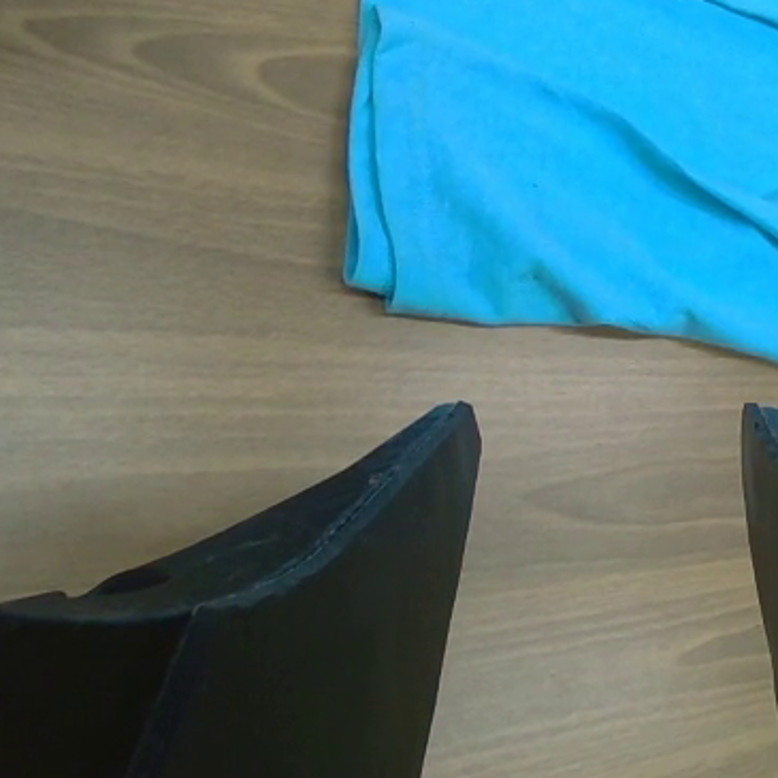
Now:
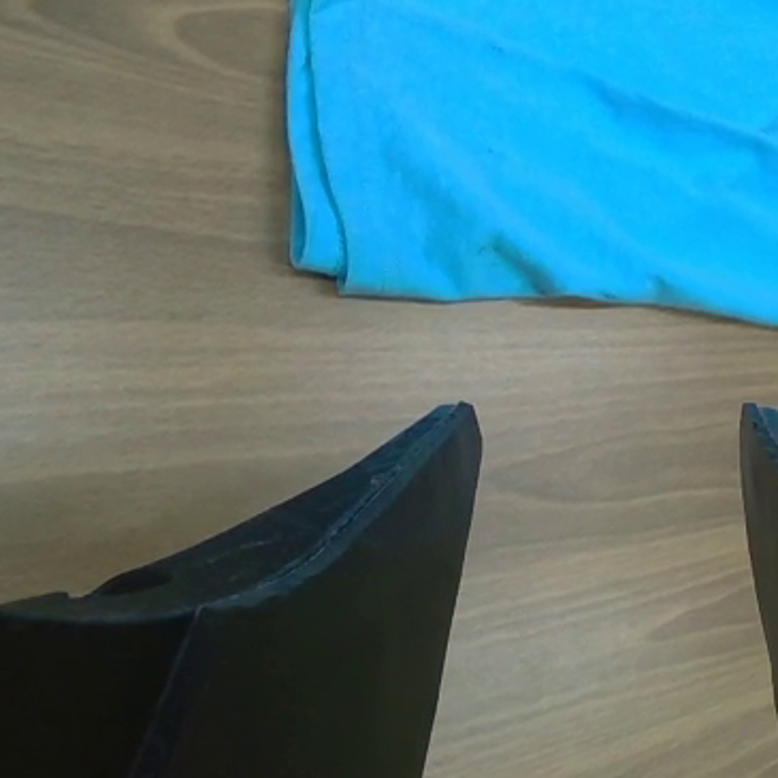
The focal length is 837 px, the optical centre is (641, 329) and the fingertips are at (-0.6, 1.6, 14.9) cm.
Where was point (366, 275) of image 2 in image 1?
[412, 295]
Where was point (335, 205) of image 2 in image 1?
[387, 229]
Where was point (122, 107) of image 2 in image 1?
[208, 141]
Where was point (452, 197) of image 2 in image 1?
[496, 226]
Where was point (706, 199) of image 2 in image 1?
[740, 242]
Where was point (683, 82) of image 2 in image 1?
[723, 129]
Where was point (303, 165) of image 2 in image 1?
[360, 191]
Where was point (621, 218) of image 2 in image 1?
[656, 254]
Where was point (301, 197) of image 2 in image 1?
[356, 220]
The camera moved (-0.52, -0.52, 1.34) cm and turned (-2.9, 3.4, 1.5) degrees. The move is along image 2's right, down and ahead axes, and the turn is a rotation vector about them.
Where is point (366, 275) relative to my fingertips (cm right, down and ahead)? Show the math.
In image 1: (412, 295)
Lens distortion: too large to triangulate
Depth ~ 26.5 cm
Right of the camera = (x - centre x) * depth / focal length = (366 - 641) * 26.5 / 837 = -8.7 cm
Down from the camera = (y - centre y) * depth / focal length = (275 - 329) * 26.5 / 837 = -1.7 cm
Offset = (right, down, depth) - fingertips = (-8.7, -1.7, 26.5) - (-0.6, 1.6, 14.9) = (-8.1, -3.3, 11.6) cm
Between the fingers? no
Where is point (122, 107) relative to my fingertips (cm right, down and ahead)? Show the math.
In image 1: (208, 141)
Lens distortion: small
Corrected for the turn = (208, 141) rotated by (2.9, -3.4, -1.5) degrees = (131, 101)
Parallax in x = 131 - 122 = 9 px, too small to triangulate
Depth ~ 23.9 cm
Right of the camera ~ -15.0 cm
Down from the camera ~ -6.4 cm
Offset = (right, down, depth) - fingertips = (-15.0, -6.4, 23.9) - (-0.6, 1.6, 14.9) = (-14.4, -8.0, 9.0) cm
Between the fingers? no
